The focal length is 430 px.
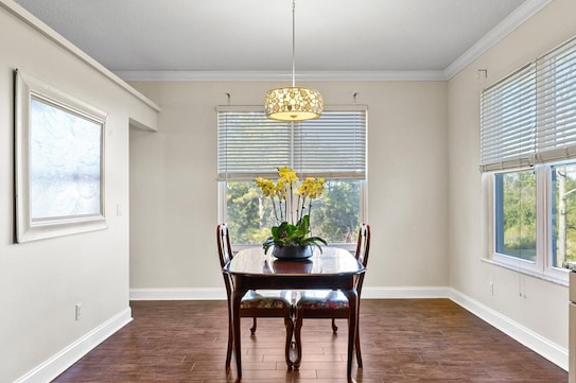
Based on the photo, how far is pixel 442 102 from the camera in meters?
5.15

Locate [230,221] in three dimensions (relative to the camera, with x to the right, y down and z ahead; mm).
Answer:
(-690, 362, 5223)

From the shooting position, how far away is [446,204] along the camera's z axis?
5138mm

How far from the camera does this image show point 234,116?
5.19 metres

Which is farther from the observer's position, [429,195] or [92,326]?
[429,195]

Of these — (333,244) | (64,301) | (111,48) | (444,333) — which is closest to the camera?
(64,301)

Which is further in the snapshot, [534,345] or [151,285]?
[151,285]

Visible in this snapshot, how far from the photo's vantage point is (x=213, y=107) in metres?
5.20

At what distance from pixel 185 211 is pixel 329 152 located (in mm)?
1864

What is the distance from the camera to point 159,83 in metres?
5.22

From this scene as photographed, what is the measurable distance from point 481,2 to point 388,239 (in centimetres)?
274

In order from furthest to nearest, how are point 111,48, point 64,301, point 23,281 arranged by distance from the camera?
point 111,48 > point 64,301 > point 23,281

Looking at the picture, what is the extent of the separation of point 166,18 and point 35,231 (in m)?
2.02

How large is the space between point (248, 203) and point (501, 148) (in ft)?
9.25

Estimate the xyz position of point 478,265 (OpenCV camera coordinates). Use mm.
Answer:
(1958, 762, 4312)

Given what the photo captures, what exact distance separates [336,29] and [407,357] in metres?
2.81

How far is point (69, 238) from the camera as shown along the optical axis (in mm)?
3178

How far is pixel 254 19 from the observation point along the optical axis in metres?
3.68

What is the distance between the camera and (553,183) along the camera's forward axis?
3.18 metres

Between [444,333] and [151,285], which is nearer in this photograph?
[444,333]

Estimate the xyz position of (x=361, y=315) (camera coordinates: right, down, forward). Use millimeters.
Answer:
(753, 1274, 4344)

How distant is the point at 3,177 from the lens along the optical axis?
2.46 metres

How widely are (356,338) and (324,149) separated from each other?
270 cm
